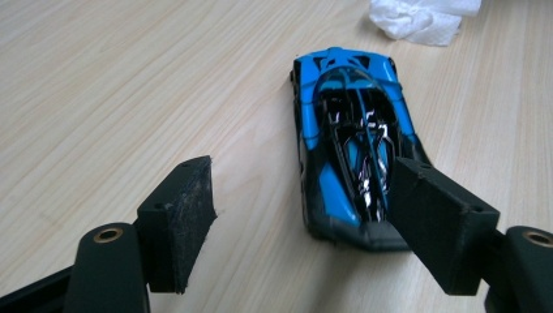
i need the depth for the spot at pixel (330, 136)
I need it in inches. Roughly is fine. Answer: Around 6in
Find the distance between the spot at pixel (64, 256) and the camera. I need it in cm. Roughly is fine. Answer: Around 15cm
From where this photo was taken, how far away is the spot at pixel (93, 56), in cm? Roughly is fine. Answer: Around 24cm
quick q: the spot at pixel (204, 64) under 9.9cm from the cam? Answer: No
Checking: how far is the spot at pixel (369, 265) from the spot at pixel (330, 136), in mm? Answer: Around 67mm
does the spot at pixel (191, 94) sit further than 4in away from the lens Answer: Yes
